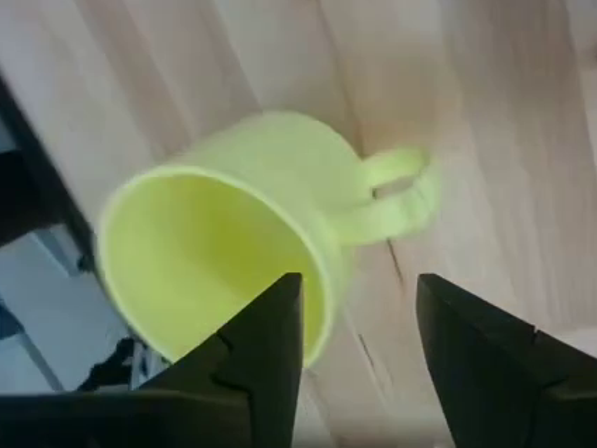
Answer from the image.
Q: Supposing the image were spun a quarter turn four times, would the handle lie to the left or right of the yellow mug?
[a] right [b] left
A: a
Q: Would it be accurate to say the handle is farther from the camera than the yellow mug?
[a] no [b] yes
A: a
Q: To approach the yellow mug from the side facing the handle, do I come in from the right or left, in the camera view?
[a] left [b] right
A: b
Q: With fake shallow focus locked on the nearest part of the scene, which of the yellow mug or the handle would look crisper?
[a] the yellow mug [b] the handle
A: b
